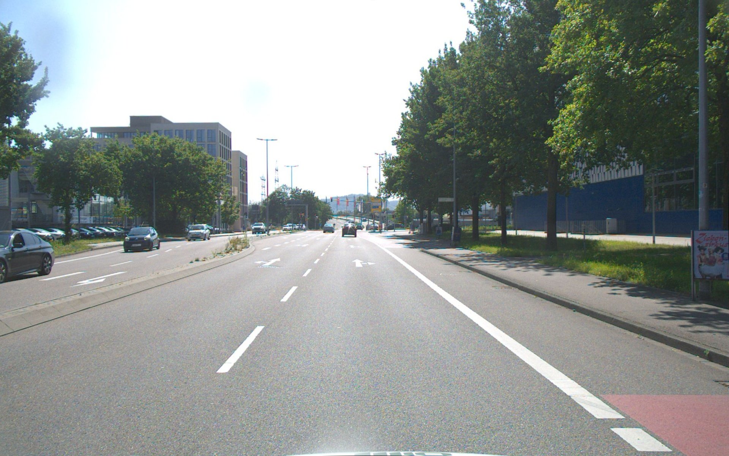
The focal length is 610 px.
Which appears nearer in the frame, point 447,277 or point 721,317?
point 721,317

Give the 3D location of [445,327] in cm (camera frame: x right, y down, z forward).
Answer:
(115, 151, 940)

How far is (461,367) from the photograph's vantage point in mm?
6806

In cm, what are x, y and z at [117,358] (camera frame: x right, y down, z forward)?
(-289, 146, 702)

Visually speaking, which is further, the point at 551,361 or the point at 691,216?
the point at 691,216

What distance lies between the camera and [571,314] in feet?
35.7

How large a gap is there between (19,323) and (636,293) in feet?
36.4

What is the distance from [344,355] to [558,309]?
222 inches

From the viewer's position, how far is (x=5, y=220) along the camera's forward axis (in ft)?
143

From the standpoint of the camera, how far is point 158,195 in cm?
6592

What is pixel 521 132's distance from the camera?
3115 cm

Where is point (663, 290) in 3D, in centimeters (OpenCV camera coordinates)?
(615, 132, 1286)

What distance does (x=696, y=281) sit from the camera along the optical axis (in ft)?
37.4

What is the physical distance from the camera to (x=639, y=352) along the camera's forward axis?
24.7ft

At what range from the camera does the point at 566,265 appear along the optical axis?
19.7 m

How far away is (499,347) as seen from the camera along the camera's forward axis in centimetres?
787

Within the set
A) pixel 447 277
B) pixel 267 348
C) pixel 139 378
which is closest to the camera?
pixel 139 378

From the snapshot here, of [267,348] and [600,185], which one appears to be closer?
[267,348]

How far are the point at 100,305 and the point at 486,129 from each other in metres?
23.6

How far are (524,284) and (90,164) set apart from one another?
4138 cm

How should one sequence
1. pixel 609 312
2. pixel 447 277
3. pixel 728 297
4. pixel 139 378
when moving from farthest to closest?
pixel 447 277, pixel 728 297, pixel 609 312, pixel 139 378

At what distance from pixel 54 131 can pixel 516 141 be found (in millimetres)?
36848

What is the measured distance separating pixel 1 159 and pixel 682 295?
34219 mm
